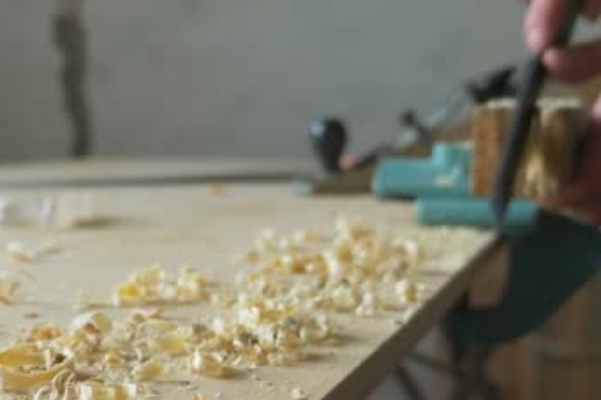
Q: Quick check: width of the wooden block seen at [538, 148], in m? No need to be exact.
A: ~0.10 m
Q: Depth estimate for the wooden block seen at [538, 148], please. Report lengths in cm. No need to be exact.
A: ~103 cm
